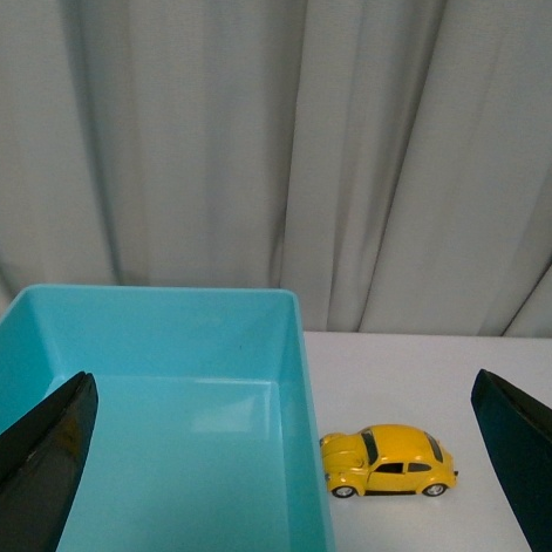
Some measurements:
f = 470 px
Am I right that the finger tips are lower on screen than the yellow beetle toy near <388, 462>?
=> no
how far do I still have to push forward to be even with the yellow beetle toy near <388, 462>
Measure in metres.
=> 0.147 metres
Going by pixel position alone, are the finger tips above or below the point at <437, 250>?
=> below
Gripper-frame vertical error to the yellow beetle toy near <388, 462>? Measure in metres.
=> down: 0.214 metres
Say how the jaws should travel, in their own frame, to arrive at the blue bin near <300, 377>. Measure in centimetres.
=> right: 3.7 centimetres / down: 15.2 centimetres / forward: 16.8 centimetres
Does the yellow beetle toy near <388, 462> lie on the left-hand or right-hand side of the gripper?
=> right
